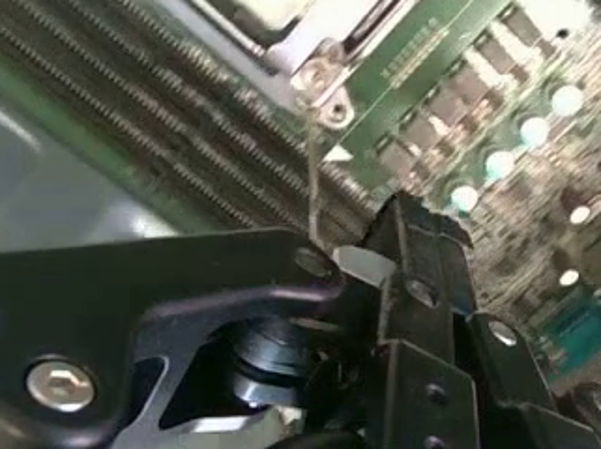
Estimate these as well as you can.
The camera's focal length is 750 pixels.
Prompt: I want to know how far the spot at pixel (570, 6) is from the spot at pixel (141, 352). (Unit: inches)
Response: 6.7

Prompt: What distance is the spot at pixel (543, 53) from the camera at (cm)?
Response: 21.1

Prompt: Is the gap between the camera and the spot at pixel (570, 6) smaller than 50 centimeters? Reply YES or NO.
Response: YES

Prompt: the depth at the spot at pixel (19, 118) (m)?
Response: 0.229

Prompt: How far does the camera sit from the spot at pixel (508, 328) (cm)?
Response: 12.3

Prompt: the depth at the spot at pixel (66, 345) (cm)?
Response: 7.5

